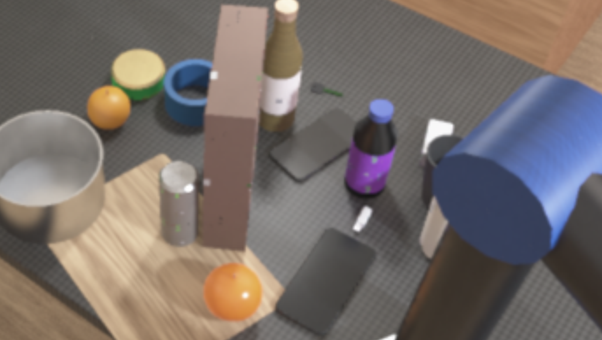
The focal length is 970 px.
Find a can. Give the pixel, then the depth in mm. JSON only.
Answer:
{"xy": [139, 74], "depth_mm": 1494}

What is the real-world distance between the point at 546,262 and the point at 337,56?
0.919m

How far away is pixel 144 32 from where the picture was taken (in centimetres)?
160.2

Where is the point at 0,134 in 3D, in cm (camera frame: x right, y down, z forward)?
(-42.4, -5.1, 133.2)

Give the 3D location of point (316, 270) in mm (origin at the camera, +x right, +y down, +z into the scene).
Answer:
(19, 136, 1335)

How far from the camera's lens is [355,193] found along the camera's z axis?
4.671 ft

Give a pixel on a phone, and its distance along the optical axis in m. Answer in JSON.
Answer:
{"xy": [325, 281], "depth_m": 1.326}

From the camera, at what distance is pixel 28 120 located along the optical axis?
1.354 metres

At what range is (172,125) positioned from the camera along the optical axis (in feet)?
4.862

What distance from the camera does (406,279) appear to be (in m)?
1.351

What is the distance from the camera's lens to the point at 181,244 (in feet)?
4.384

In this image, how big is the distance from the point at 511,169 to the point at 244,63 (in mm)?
556

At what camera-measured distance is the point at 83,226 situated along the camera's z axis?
133.5cm

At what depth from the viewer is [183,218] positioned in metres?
1.288

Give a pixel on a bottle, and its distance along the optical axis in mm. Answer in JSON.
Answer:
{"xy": [281, 70], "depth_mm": 1387}
